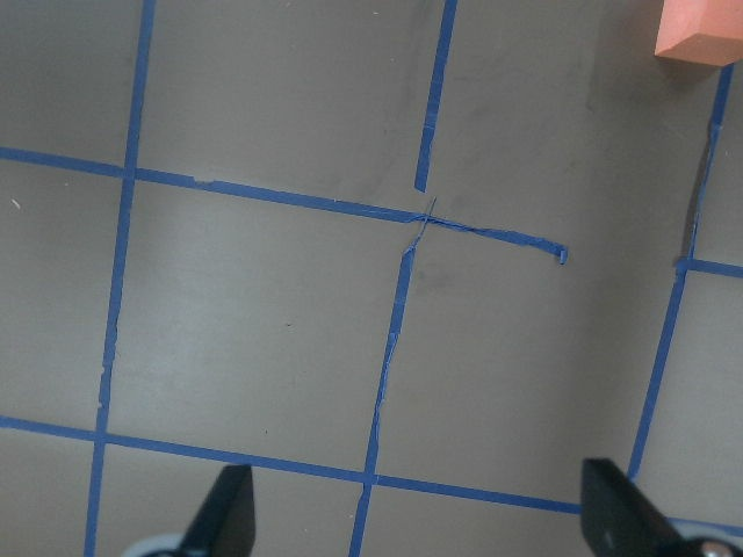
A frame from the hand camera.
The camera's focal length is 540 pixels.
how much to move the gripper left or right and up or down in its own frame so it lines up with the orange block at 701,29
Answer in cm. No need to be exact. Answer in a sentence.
It's 22 cm right and 21 cm up in the gripper's frame.
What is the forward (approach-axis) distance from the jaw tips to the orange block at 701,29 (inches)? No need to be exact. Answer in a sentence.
The gripper's remaining advance to be level with the orange block at 701,29 is 10 in.
